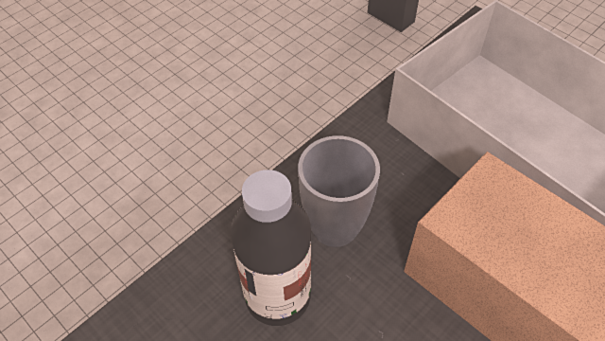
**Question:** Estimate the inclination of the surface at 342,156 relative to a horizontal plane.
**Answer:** 88°

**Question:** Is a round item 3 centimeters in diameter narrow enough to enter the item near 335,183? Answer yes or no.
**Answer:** yes

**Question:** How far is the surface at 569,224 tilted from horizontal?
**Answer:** 0°

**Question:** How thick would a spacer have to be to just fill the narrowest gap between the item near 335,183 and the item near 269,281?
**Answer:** 2 centimeters

